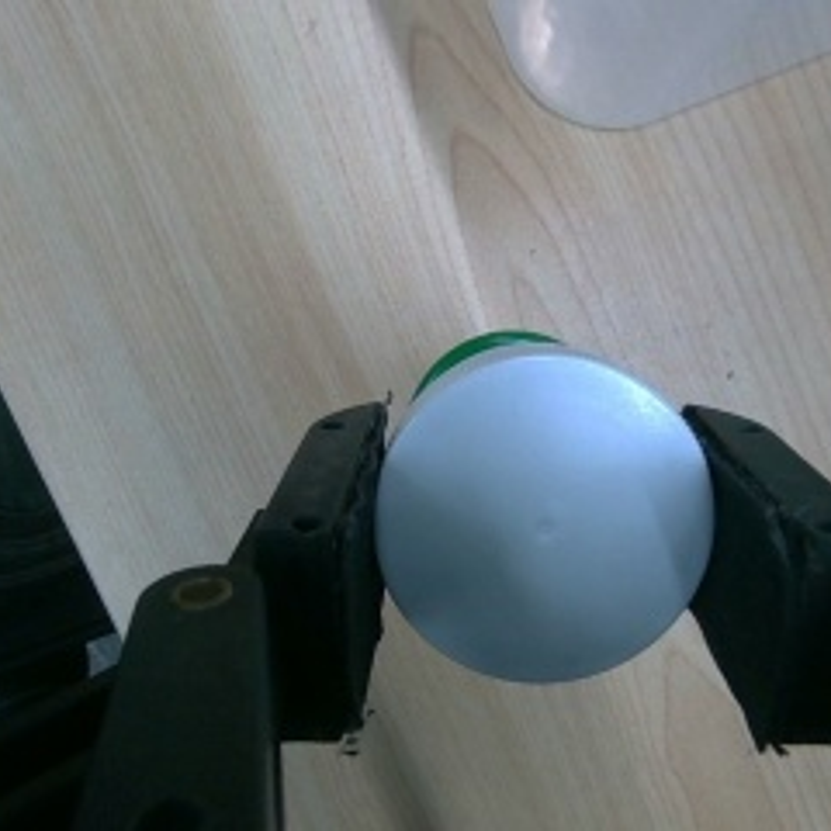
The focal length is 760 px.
The estimated width of the white cap at [541, 521] is 3.8 centimeters.
The camera depth at the white cap at [541, 521] is 8.1 centimeters.
